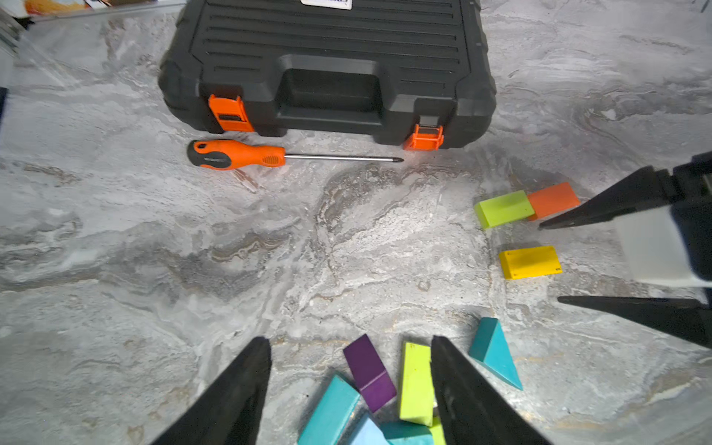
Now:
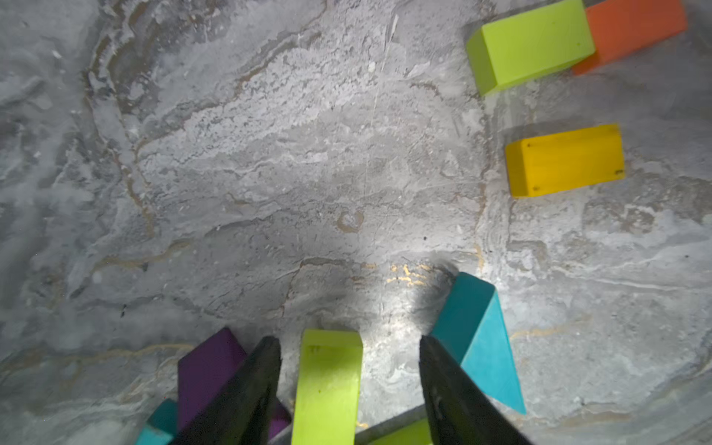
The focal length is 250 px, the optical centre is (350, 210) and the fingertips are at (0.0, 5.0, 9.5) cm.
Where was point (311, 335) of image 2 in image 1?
[407, 342]
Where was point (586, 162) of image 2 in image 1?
[540, 263]
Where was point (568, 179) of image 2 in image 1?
[531, 271]
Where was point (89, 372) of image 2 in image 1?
[303, 350]
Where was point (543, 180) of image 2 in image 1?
[518, 270]
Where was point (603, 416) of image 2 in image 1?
[585, 424]
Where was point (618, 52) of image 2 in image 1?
[547, 213]
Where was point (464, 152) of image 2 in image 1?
[478, 255]
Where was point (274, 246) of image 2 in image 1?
[388, 295]
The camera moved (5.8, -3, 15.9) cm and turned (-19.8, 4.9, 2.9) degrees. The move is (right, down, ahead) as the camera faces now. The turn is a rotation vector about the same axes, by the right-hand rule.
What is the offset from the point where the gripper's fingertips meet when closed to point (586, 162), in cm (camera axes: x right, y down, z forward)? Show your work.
In image 1: (540, 263)
Lens distortion: small
With the camera's turn undone = (540, 263) rotated by (19.8, -4.9, -2.9) degrees = (507, 166)
Parallax in x = 507 - 586 = -79 px
Pixels from centre = 507 - 350 = 157 px
Depth = (focal length × move right - pixels from centre × move ahead) / parallax = (250 × 5.8 - 157 × 15.9) / (-79) = (1450 - 2496.3) / (-79) = -1046.3 / (-79) = 13.2 cm
Right of the camera ≈ 12.5 cm
Down from the camera ≈ -2.4 cm
Offset = (right, down, depth) - fingertips = (12.5, -2.4, 13.2) - (0.0, 5.0, 9.5) = (12.5, -7.4, 3.7) cm
Would closing now pinch that exact spot? no
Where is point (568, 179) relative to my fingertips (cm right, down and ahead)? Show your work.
In image 1: (531, 271)
Lens distortion: small
With the camera's turn undone = (531, 271) rotated by (19.8, -4.9, -2.9) degrees = (498, 174)
Parallax in x = 498 - 568 = -70 px
Pixels from centre = 498 - 350 = 148 px
Depth = (focal length × move right - pixels from centre × move ahead) / parallax = (250 × 5.8 - 148 × 15.9) / (-70) = (1450 - 2353.2) / (-70) = -903.2 / (-70) = 12.9 cm
Right of the camera = (x - centre x) × depth / focal length = (568 - 350) × 12.9 / 250 = 11.2 cm
Down from the camera = (y - centre y) × depth / focal length = (179 - 210) × 12.9 / 250 = -1.6 cm
Offset = (right, down, depth) - fingertips = (11.2, -1.6, 12.9) - (0.0, 5.0, 9.5) = (11.2, -6.6, 3.4) cm
Would closing now pinch that exact spot? no
